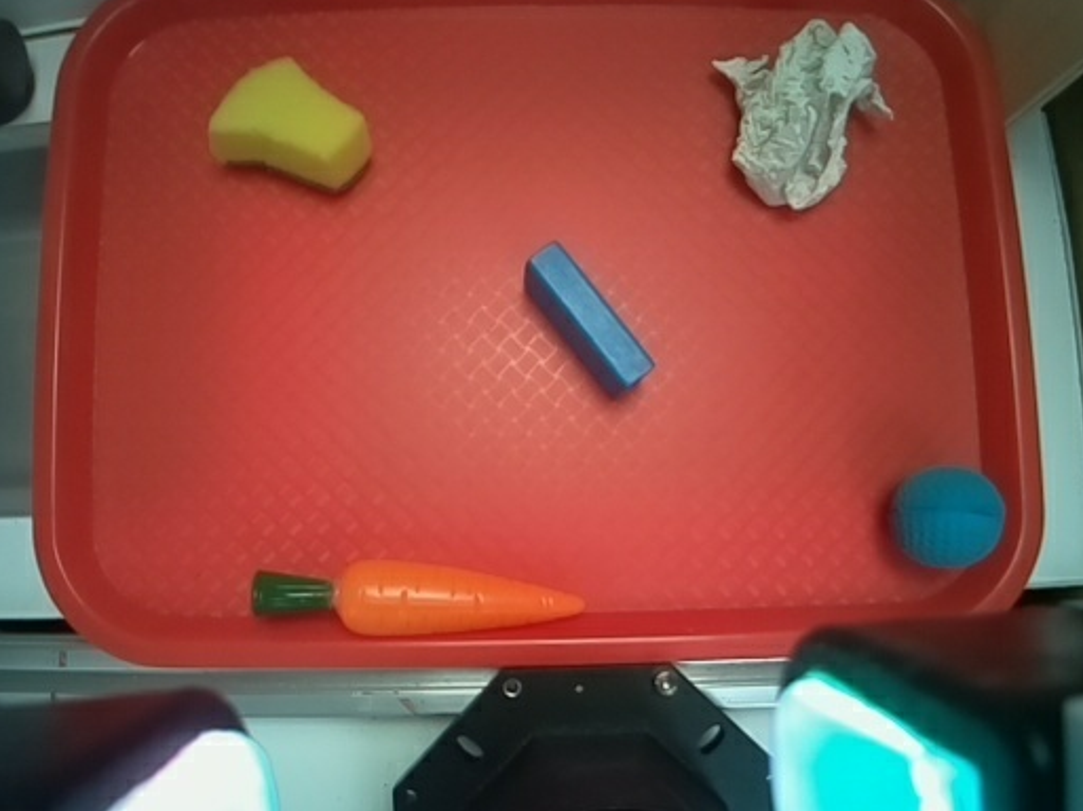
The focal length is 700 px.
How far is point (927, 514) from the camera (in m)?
0.278
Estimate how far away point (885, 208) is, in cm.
30.9
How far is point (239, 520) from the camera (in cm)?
29.3
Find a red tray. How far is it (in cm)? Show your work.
Position in the image: (522, 624)
Edges: (43, 317), (1024, 317)
Apparent size = 1024 - 43 = 981 px
Actual size ≈ 42.1 cm
Distance = focal length · actual size / apparent size = 700 · 42.1 / 981 = 30.0 cm
